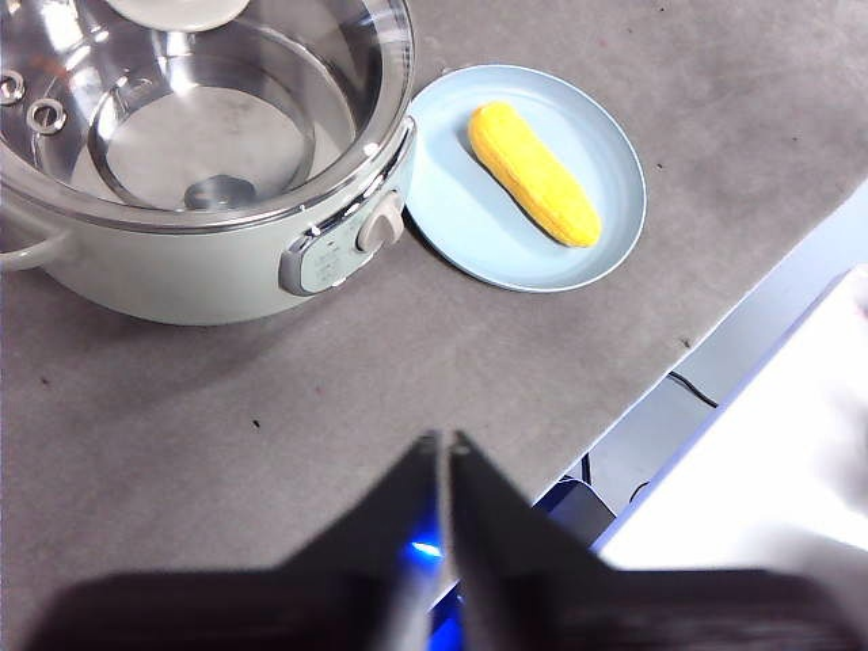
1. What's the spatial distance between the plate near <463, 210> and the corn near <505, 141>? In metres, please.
0.060 m
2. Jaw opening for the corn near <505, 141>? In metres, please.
0.042 m
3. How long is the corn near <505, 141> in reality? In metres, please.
0.135 m
